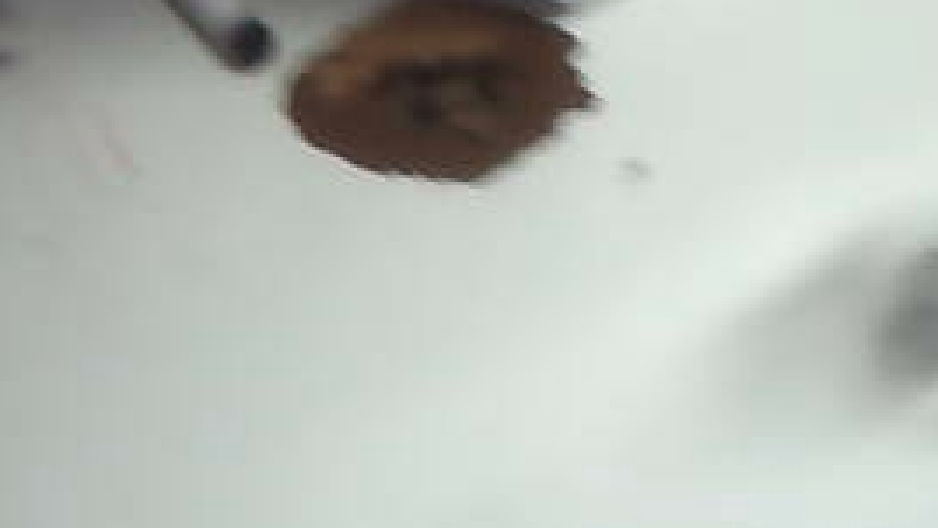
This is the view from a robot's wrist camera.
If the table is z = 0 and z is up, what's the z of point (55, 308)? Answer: It's 0.0 cm up.
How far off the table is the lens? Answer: It's 34.6 cm up.
